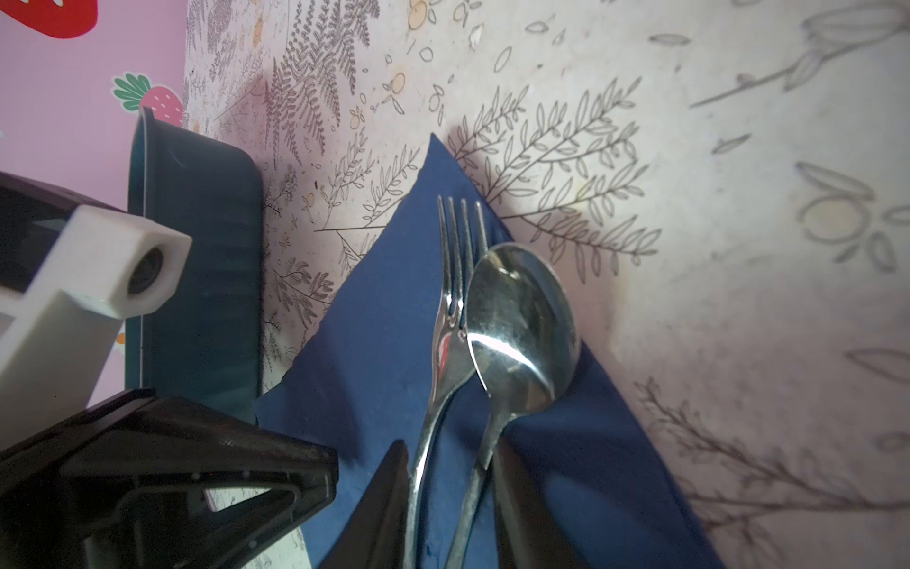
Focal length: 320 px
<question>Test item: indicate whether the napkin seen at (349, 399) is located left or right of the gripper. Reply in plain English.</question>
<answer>Relative to my fingers, the napkin seen at (349, 399) is on my left.</answer>
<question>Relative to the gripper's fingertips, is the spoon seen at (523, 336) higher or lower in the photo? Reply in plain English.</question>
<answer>The spoon seen at (523, 336) is higher in the photo.</answer>
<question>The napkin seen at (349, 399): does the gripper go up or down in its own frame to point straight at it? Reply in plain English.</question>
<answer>In the tool frame, the vertical direction toward the napkin seen at (349, 399) is down.</answer>
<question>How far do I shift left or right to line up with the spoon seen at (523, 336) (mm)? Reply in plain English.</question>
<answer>Taken left-right from the claw, the spoon seen at (523, 336) is located 19 mm to the right.</answer>
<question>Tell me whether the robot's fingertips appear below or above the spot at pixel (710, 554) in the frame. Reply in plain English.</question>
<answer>In the frame, the robot's fingertips are above the spot at pixel (710, 554).</answer>
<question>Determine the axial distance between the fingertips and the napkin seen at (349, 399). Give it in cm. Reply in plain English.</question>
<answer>The approach depth from the fingertips to the napkin seen at (349, 399) is about 5 cm.</answer>
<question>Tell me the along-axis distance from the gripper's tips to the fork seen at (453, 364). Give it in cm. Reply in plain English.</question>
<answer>The forward offset of the fork seen at (453, 364) from the gripper's fingertips along the gripper's pointing direction is 2 cm.</answer>
